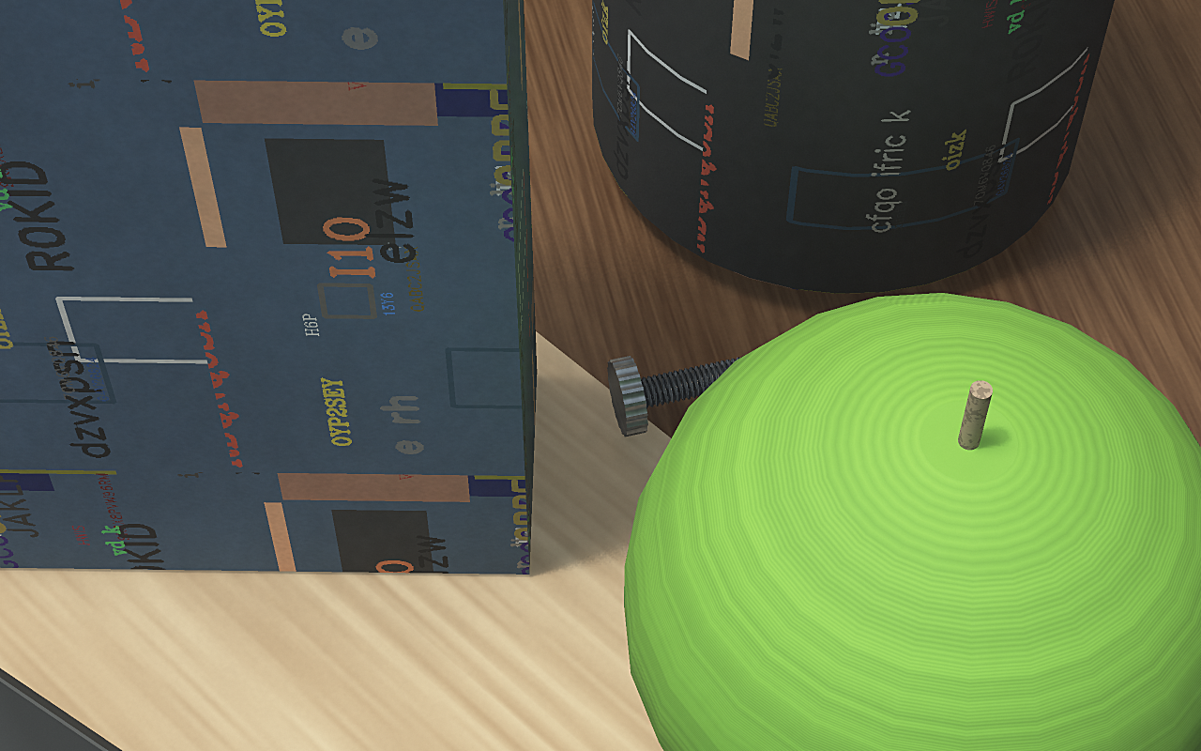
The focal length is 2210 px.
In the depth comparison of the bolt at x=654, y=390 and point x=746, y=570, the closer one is point x=746, y=570.
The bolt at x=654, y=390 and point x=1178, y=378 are 8.4cm apart.
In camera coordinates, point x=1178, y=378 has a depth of 34.8cm.
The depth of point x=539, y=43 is 39.0cm.
